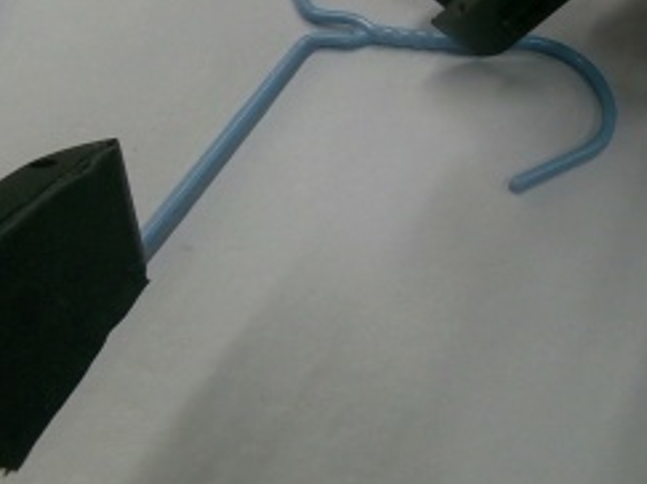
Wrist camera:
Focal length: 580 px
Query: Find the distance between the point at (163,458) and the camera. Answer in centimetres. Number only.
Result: 12.8
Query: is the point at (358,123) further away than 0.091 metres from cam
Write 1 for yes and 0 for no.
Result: 1
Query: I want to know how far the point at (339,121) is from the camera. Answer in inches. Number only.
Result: 6.7
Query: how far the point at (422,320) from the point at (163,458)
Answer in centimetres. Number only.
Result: 6.5
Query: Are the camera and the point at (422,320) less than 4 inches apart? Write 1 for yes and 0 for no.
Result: 0
